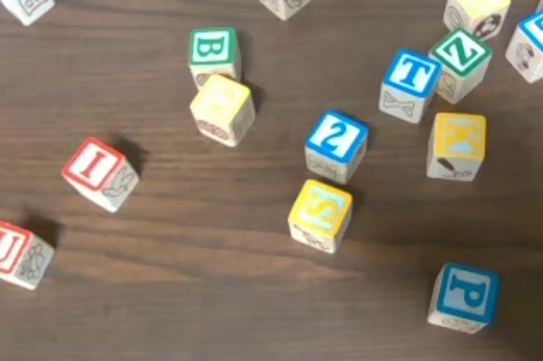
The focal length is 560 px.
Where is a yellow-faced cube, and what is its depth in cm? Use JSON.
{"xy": [321, 214], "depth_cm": 32.6}
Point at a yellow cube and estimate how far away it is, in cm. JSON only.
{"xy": [477, 7], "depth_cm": 36.4}
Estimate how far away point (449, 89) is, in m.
0.366
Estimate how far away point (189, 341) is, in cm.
34.0
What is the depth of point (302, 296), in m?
0.343
